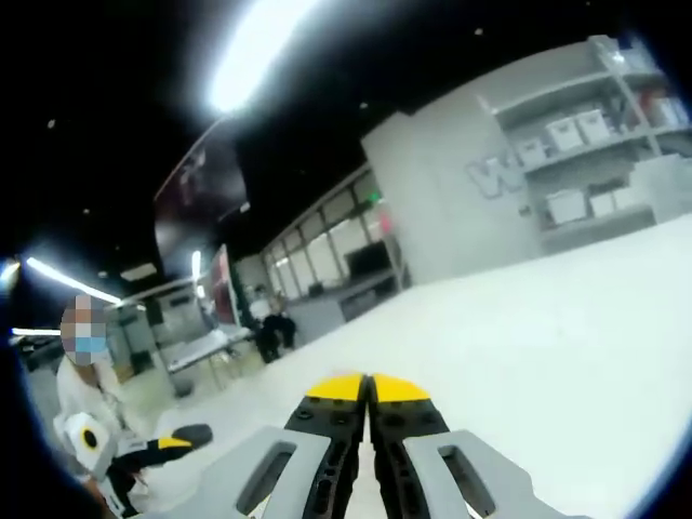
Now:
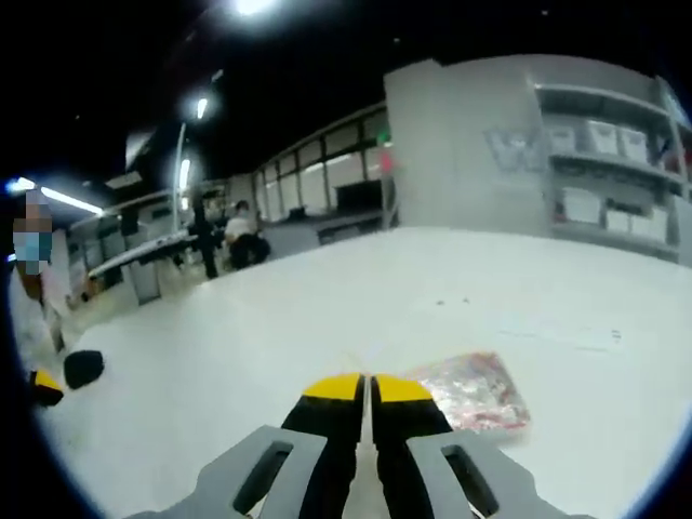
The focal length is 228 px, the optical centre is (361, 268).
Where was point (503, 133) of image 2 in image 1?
[480, 163]
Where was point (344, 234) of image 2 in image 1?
[364, 301]
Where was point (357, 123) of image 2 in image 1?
[349, 189]
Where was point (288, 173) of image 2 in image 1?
[295, 249]
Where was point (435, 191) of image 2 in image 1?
[435, 238]
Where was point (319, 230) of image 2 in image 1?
[339, 301]
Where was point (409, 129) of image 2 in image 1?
[397, 185]
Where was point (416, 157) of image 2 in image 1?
[410, 210]
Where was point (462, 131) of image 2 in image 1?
[444, 173]
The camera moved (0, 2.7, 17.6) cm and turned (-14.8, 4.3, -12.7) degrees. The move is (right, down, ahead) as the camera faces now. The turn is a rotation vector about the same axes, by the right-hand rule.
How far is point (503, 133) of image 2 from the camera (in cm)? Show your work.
Same point in image 1: (480, 163)
Lens distortion: too large to triangulate
Estimated depth ≈ 197.3 cm
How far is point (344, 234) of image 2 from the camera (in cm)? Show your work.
Same point in image 1: (364, 301)
Lens distortion: small
Without the rotation = (364, 301) rotated by (14.8, -4.3, 12.7) degrees = (346, 240)
Disparity in y = 240 - 234 = 6 px, too small to triangulate
Estimated depth ≈ 245.4 cm
